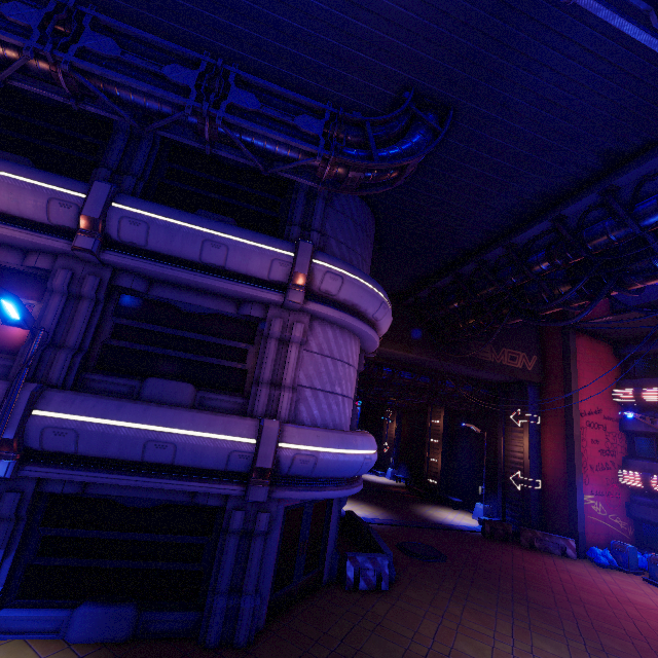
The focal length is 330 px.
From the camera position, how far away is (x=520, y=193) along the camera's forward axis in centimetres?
1045

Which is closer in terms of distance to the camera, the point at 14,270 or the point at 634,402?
the point at 14,270

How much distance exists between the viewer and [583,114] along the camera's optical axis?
7758 millimetres

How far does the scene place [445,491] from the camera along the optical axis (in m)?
27.5

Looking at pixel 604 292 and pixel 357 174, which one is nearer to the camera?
pixel 357 174

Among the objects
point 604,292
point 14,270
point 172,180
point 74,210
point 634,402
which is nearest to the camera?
point 74,210

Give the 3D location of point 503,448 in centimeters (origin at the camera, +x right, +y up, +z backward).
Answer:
(1181, -812, -2230)

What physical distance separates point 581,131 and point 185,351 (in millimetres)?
11385

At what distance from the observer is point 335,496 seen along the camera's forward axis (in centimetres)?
852

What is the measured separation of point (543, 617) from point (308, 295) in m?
12.5

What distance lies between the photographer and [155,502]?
7.56 meters

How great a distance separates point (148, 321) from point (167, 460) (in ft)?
11.6

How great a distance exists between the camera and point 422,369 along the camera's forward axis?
22.3m

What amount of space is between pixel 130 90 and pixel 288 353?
6.33 meters

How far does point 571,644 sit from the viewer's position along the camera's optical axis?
9148mm

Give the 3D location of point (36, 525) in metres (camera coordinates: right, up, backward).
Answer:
(-6.11, -4.11, -6.87)

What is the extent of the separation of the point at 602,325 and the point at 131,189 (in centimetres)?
2406

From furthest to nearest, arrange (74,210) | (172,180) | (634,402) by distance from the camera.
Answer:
(634,402), (172,180), (74,210)

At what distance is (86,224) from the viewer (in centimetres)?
732

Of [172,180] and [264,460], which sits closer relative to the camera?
[264,460]

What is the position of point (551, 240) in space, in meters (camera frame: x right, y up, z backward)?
(8.09, 3.23, -11.95)

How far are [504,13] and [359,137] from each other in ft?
10.8

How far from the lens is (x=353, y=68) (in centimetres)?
754
